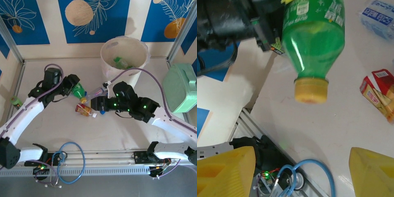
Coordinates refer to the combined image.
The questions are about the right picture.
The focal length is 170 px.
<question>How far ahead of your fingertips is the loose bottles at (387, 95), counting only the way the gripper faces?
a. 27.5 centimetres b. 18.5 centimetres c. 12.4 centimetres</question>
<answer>b.</answer>
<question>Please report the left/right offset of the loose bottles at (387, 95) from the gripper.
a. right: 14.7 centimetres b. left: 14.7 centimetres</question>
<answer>a.</answer>
